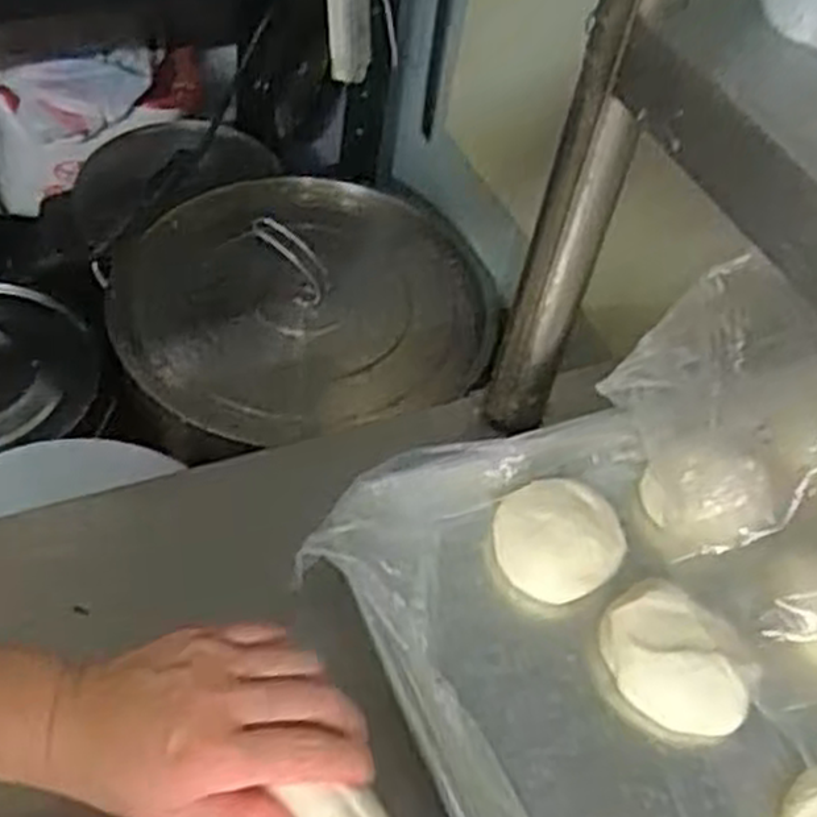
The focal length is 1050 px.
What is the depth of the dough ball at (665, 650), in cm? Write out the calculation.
Opposite edges: (671, 583), (671, 733)
Real size ≈ 8.1 cm
Size in pixels = 733 - 583 = 150 px
Depth = focal length · real size / size in pixels = 1050 · 8.1 / 150 = 56.7 cm
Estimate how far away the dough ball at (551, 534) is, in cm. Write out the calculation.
Opposite edges: (492, 543), (627, 544)
Real size ≈ 7.9 cm
Size in pixels = √((627 - 492)² + (544 - 543)²) = 135 px
Depth = focal length · real size / size in pixels = 1050 · 7.9 / 135 = 61.4 cm
